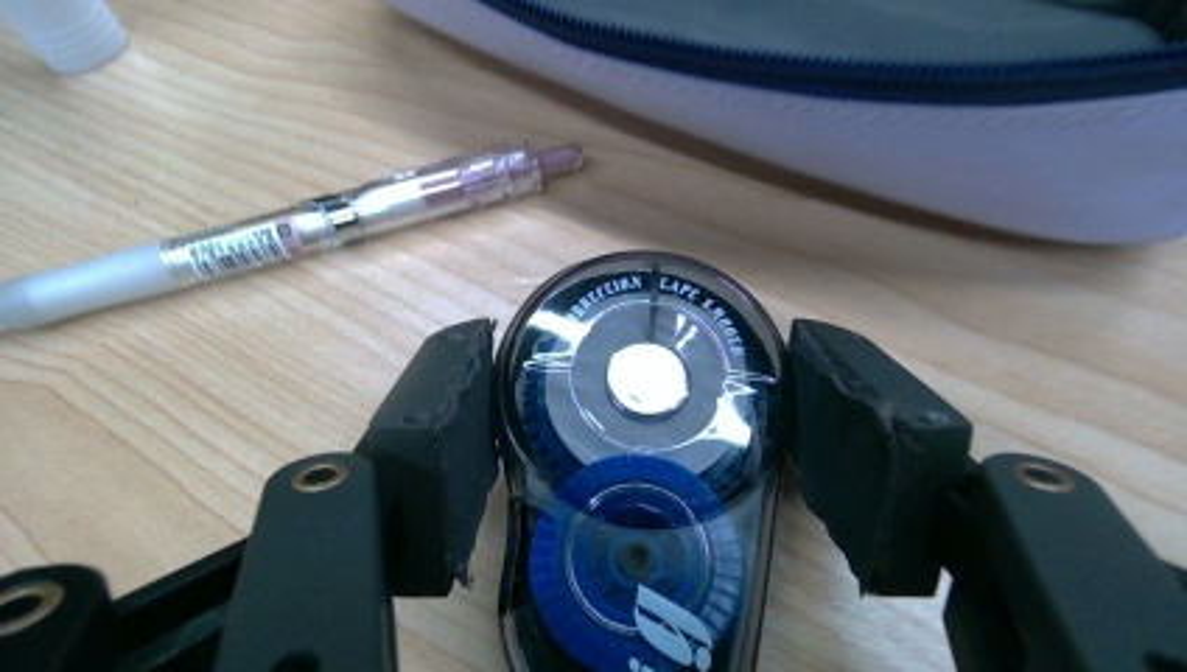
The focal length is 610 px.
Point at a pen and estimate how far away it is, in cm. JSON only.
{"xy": [278, 233], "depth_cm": 13.7}
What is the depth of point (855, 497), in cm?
7.4
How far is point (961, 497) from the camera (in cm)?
6.7
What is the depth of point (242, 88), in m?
0.179
